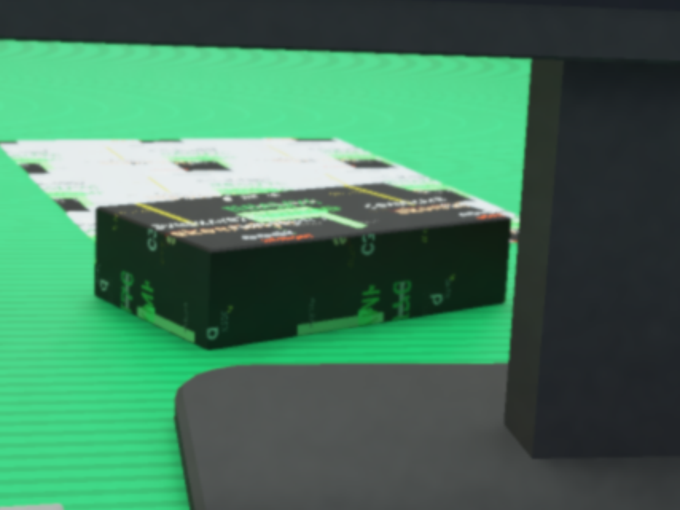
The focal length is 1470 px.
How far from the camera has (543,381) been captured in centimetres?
35.1

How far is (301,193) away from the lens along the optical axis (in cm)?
55.5

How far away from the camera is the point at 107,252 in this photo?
510 millimetres

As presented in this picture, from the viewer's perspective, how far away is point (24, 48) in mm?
1400

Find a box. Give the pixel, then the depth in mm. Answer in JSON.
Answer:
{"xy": [298, 260], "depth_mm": 477}

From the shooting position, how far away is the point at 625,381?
1.163ft

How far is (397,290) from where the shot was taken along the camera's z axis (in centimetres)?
50.6

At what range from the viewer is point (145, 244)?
48.8cm
